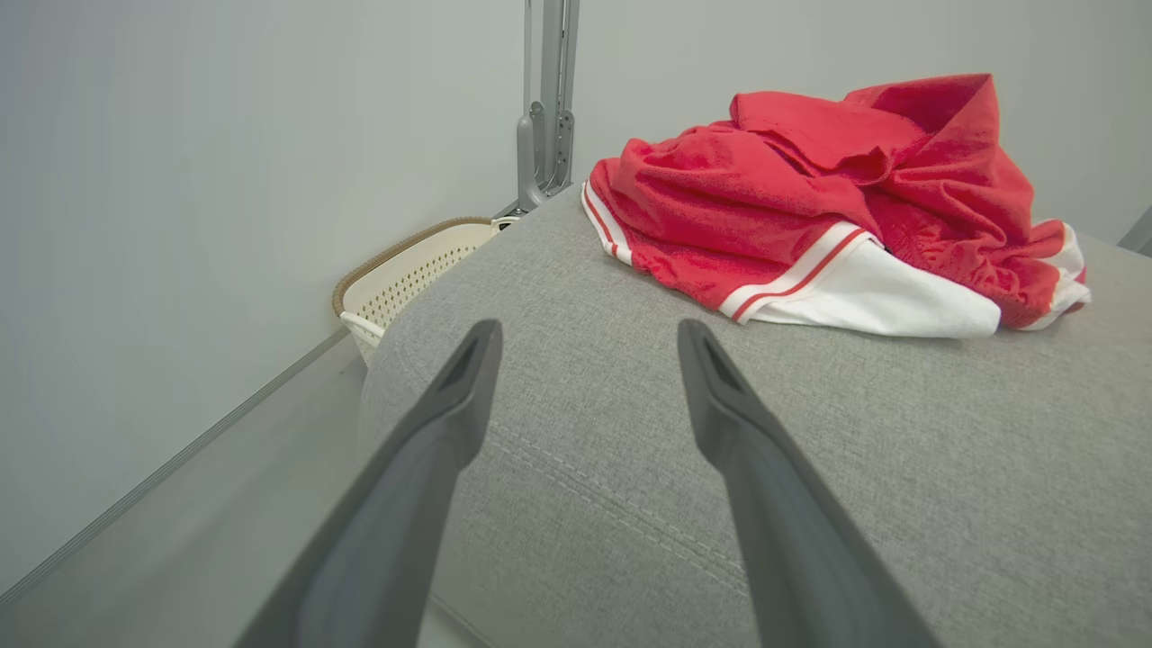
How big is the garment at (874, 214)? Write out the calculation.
True size ≈ 26.1 cm
Edge pixels: (598, 238), (1032, 201)
Apparent size = √((1032 - 598)² + (238 - 201)²) = 436 px
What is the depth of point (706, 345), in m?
0.097
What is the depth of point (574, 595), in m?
0.205
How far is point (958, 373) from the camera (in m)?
0.225
